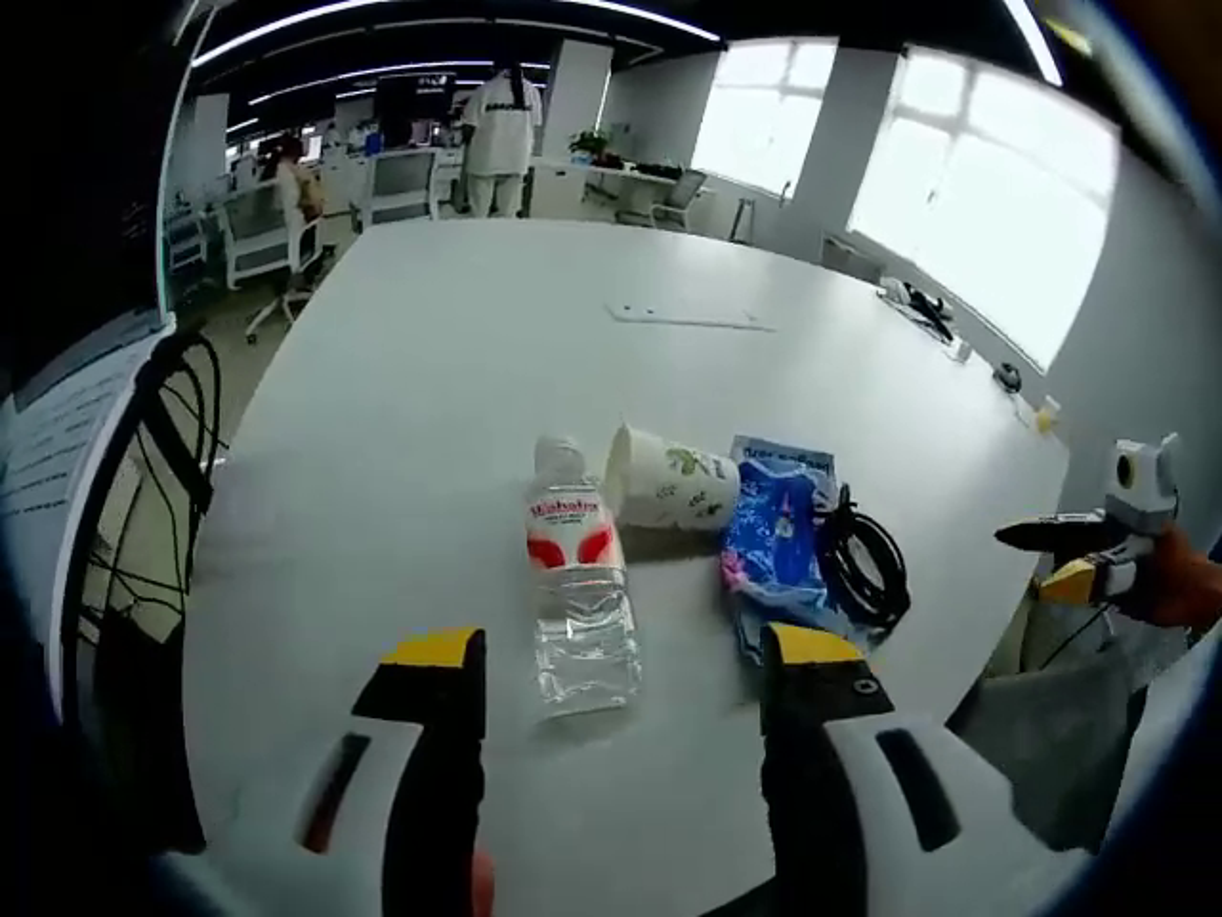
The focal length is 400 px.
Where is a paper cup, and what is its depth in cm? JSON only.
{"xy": [663, 486], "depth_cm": 23.9}
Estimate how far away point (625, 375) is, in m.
0.419
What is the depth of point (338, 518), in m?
0.230
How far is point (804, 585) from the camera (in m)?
0.234
